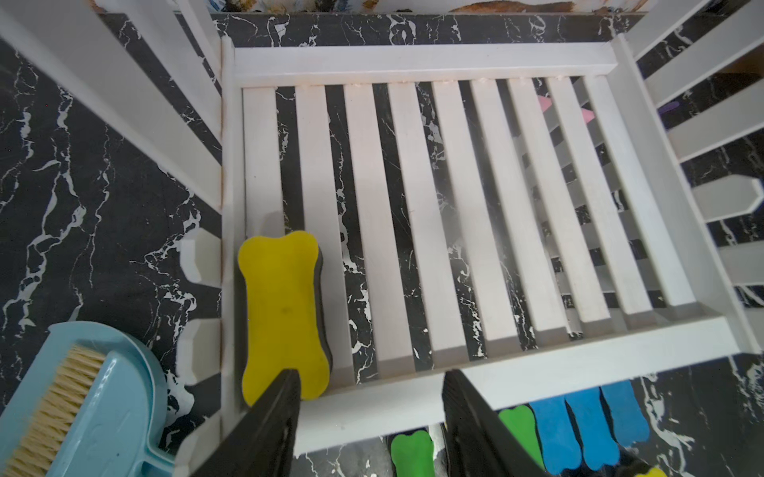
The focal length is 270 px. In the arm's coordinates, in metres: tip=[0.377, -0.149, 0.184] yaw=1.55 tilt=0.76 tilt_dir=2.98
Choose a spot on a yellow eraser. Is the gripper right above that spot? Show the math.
Yellow eraser: at (279, 264)
Going straight down, the gripper lands at: (362, 363)
Error right in the picture ~ -0.041 m
Error up in the picture ~ 0.044 m
Picture right, in the arm's axes = (cos(yaw), sin(yaw)) = (cos(1.55), sin(1.55)) = (0.021, 1.000)
Picture up, in the arm's axes = (-sin(yaw), cos(yaw)) = (-1.000, 0.021)
Move = error right * picture right + error up * picture up = -0.041 * (0.021, 1.000) + 0.044 * (-1.000, 0.021) = (-0.045, -0.040) m
Goal = tip + move = (0.377, -0.149) + (-0.045, -0.040) = (0.332, -0.189) m
Length of the move = sqrt((-0.045)**2 + (-0.040)**2) = 0.060 m
Lined up (within 0.02 m)? 0.060 >= 0.02, so no
